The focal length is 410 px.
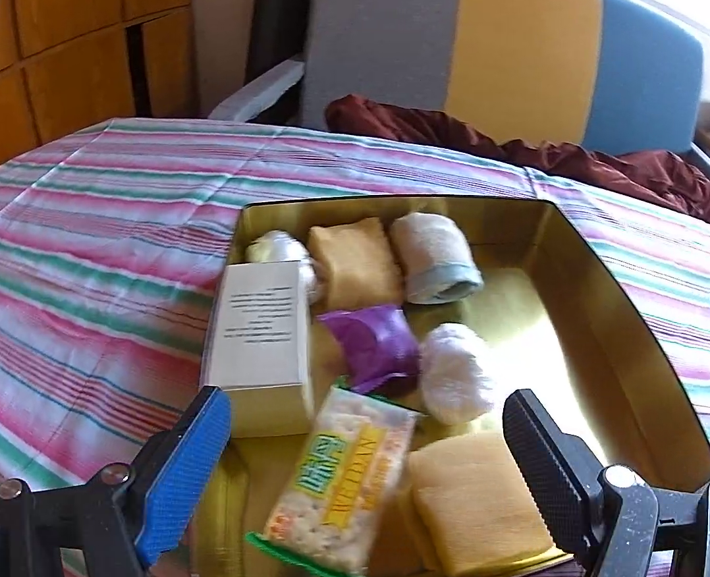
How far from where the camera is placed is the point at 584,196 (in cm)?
45.1

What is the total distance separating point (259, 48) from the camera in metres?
0.977

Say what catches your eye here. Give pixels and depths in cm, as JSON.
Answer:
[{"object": "shallow gold metal tray", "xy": [612, 294], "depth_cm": 25.7}]

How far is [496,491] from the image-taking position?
0.157m

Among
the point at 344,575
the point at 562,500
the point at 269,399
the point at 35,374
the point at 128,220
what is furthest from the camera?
the point at 128,220

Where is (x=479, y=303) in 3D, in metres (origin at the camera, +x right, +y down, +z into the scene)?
(0.098, 0.012, 0.307)

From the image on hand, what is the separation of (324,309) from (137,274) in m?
0.173

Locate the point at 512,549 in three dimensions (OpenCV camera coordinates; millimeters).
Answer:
(66, 112, 136)

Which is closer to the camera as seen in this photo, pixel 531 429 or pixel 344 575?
pixel 531 429

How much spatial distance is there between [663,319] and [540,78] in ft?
2.570

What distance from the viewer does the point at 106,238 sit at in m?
0.354

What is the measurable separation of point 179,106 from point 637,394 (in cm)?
138.6

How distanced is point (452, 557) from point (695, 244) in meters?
0.536

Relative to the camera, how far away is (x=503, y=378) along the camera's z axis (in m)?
0.256

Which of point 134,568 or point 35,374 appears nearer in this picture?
point 134,568

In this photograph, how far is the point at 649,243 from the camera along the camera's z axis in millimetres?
395

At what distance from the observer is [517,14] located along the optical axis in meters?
0.766

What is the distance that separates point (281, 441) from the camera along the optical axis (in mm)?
219
